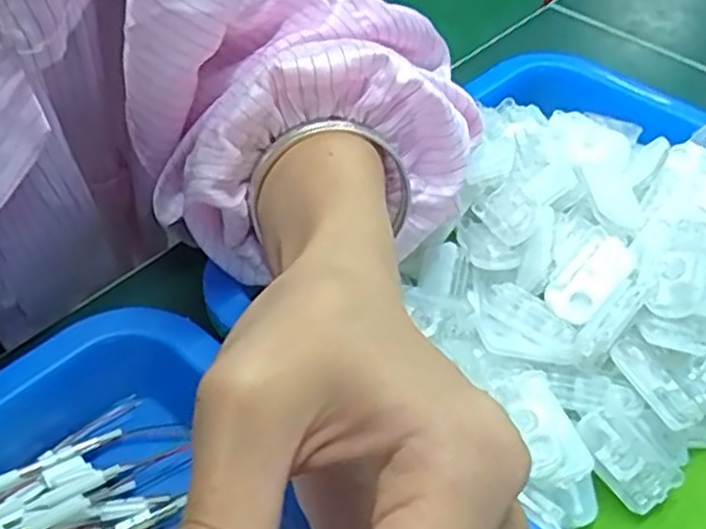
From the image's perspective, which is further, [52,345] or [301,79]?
[52,345]

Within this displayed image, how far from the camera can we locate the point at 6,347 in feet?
1.021

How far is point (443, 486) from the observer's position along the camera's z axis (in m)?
0.125

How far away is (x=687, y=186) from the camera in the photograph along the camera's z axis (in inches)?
12.20

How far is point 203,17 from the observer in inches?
10.80

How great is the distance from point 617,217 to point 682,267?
0.114 feet

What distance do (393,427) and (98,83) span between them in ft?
0.756

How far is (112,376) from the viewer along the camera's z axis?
0.279 metres

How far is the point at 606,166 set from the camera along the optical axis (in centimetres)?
31.8

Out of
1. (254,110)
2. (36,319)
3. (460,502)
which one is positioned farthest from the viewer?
(36,319)

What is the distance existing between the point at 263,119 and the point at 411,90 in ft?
0.177

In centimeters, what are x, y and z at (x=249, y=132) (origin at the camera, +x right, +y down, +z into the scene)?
(-3.6, -4.6, 25.8)

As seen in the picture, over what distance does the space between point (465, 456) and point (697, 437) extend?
18.3 cm

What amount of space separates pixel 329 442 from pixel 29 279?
20.1 cm

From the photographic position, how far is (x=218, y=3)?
0.277 metres

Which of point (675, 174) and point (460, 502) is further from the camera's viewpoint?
point (675, 174)

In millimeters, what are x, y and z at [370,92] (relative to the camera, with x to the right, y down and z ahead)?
(6, -61, 265)

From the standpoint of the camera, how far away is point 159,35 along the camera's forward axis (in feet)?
0.885

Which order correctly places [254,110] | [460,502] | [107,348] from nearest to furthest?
[460,502], [254,110], [107,348]

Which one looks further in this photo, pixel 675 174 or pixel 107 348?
pixel 675 174

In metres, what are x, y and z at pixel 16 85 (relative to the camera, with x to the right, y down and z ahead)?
(-0.110, -0.058, 0.243)

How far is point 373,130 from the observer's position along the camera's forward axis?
268 mm

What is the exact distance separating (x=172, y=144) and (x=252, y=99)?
6.7cm
